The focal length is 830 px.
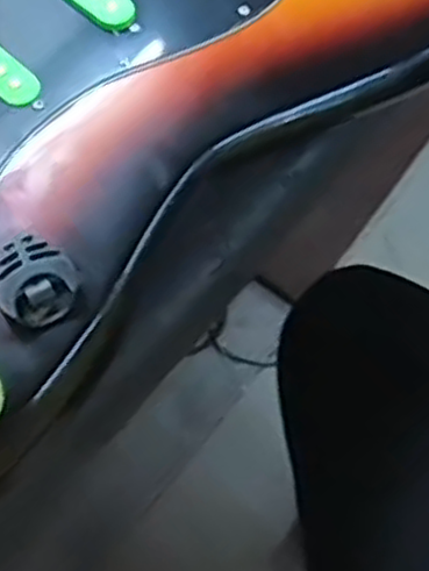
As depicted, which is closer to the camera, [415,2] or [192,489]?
[415,2]

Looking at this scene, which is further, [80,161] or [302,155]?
[302,155]

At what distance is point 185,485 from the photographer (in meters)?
1.060

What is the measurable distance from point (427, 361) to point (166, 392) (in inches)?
19.91

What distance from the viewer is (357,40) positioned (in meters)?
0.372

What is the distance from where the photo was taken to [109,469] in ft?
3.398

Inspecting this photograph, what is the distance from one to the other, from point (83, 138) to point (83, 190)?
0.074 ft

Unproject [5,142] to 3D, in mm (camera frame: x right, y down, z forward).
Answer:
(-87, -59, 337)

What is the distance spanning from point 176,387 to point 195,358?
47 mm

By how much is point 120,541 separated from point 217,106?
0.782 meters

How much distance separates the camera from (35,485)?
999mm

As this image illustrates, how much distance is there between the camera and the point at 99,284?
32.5 cm

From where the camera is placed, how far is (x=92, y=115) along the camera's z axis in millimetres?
341

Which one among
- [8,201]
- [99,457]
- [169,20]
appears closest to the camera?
[8,201]

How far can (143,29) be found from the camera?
36.3 centimetres

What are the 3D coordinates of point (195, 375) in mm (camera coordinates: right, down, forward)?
(-26, 111, 1105)

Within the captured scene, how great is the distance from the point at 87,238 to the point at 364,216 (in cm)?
85.6

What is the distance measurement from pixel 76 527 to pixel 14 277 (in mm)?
766

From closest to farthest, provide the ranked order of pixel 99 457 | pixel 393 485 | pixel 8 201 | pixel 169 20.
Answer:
pixel 8 201 < pixel 169 20 < pixel 393 485 < pixel 99 457

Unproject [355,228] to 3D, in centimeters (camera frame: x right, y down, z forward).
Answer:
(18.8, -7.9, 113.7)

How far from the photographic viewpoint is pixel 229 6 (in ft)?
1.223

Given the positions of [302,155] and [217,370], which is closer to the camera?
[302,155]

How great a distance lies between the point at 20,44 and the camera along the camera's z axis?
0.354 meters
